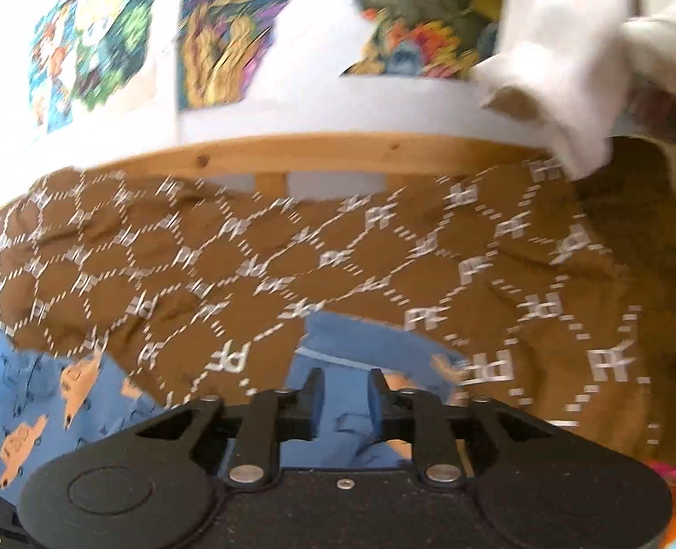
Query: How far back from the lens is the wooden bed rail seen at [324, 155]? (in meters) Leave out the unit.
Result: 0.447
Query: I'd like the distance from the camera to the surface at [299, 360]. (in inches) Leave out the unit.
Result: 9.4
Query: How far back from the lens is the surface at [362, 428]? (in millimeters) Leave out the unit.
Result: 196
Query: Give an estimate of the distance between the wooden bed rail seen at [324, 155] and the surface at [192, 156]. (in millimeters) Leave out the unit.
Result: 212
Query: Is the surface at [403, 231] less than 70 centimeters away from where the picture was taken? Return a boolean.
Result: True
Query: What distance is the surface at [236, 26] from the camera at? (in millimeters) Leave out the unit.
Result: 425
